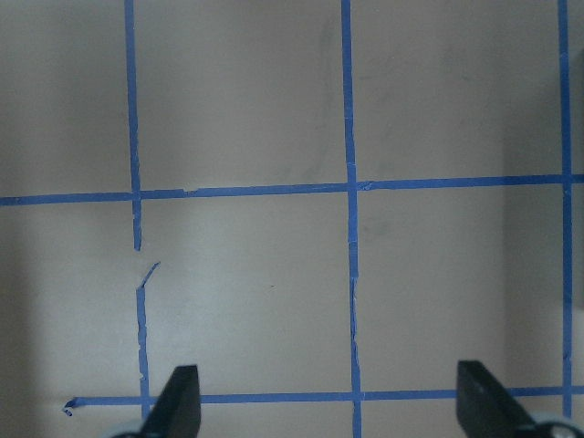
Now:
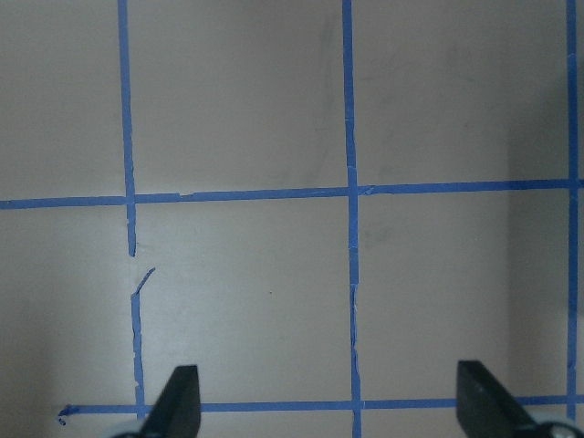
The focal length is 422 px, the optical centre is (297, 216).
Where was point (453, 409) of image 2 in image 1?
[452, 401]
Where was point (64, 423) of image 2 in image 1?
[70, 414]
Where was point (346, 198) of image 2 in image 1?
[345, 193]
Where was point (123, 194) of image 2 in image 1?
[129, 191]
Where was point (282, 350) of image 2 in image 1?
[283, 343]
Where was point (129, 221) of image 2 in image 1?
[135, 216]
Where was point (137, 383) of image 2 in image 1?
[142, 375]
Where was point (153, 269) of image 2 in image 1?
[158, 263]
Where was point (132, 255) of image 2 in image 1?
[138, 250]
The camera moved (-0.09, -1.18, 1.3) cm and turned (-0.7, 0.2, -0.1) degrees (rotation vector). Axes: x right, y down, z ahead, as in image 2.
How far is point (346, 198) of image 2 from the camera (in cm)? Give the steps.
Match in image 1: (345, 193)
Lens distortion: small
Without the rotation = (345, 193) rotated by (0.7, -0.2, 0.1) degrees = (344, 188)
Disparity in y = 188 - 198 = -10 px
Pixels from centre = 188 - 216 = -28 px
Depth = (focal length * move down - pixels from centre * move ahead) / disparity = (422 * (-1.18) - (-28) * 1.3) / (-10) = (-497.96 - (-36.4)) / (-10) = -461.56 / (-10) = 46.2 cm
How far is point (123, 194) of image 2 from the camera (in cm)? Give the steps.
Match in image 1: (129, 191)
Lens distortion: small
Without the rotation = (129, 191) rotated by (0.7, -0.2, 0.1) degrees = (127, 185)
Disparity in y = 185 - 194 = -9 px, too small to triangulate
Depth by eye: about 47.1 cm
